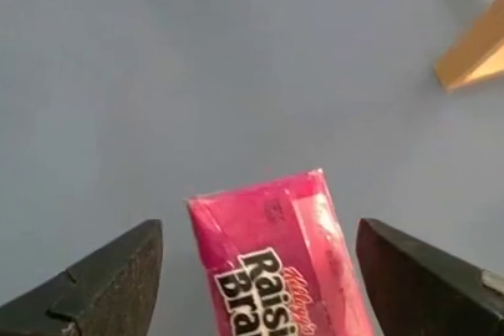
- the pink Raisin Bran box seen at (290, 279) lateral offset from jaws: 0.3 inches right.
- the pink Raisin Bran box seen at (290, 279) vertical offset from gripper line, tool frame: 0.5 inches down.
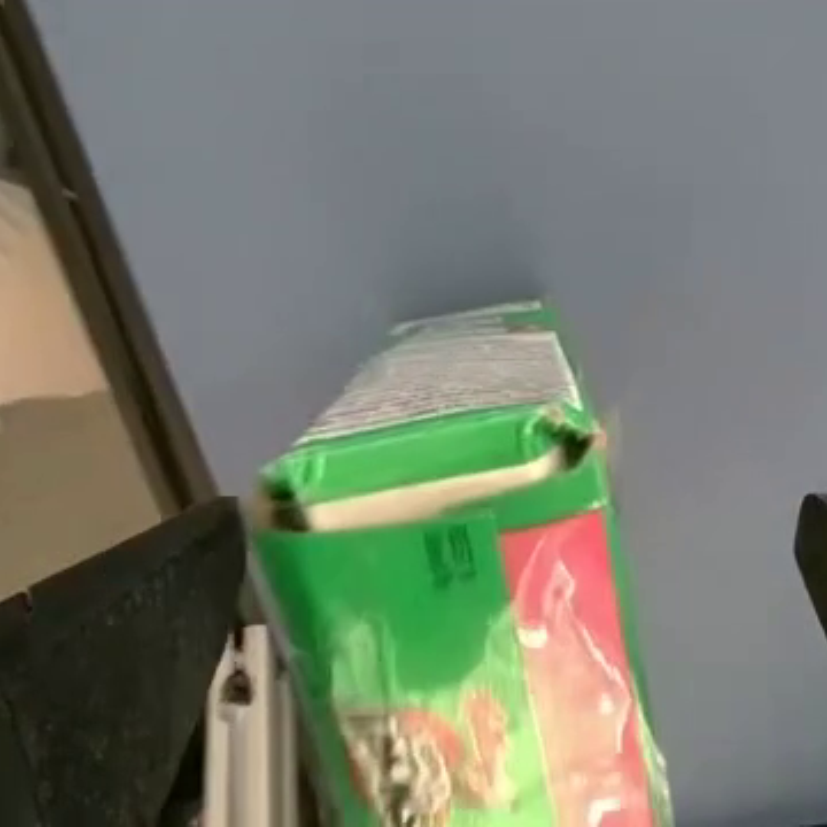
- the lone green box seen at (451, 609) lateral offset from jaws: 0.5 inches left.
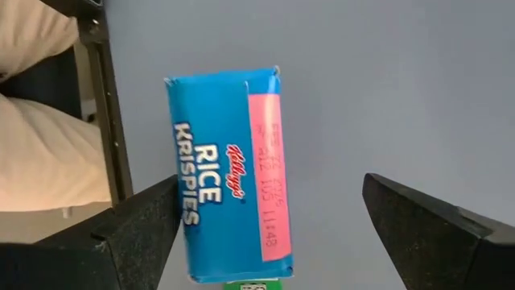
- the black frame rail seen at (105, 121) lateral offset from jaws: 5.2 inches left.
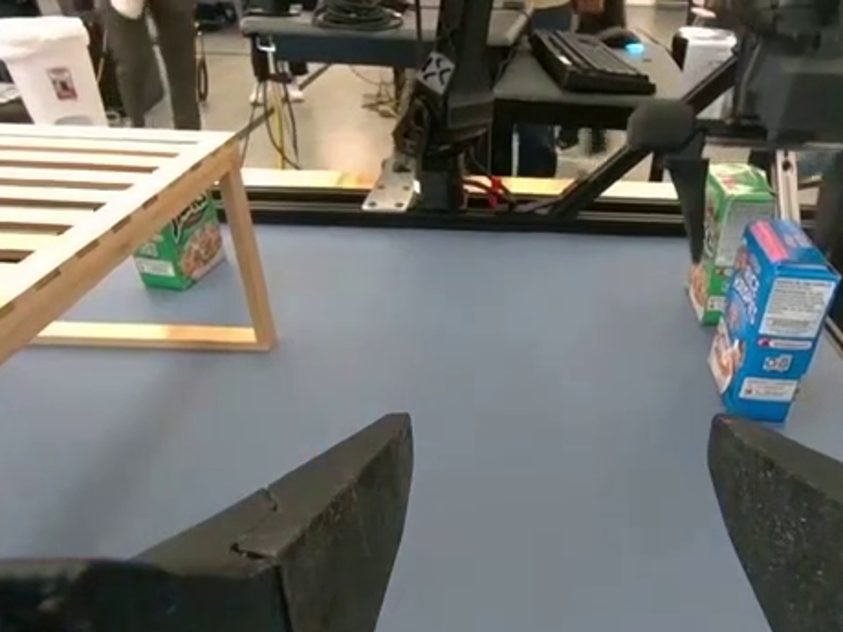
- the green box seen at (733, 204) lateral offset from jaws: 6.4 inches right.
